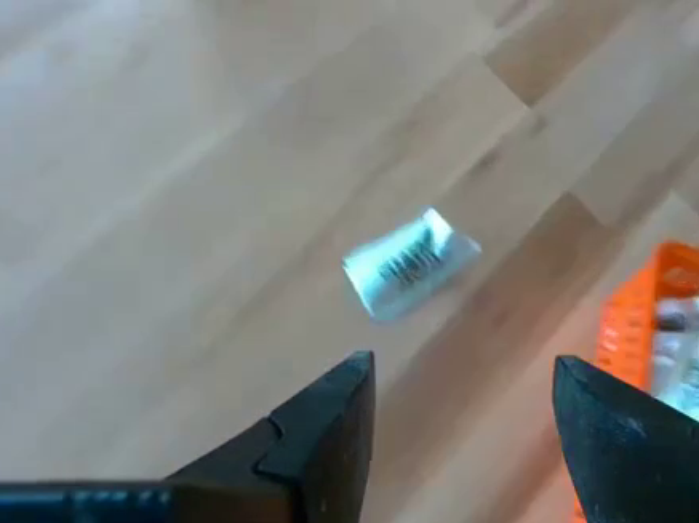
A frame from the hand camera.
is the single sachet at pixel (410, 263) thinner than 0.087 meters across yes
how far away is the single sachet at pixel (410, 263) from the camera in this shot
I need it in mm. 244
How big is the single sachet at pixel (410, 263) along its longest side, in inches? 2.4
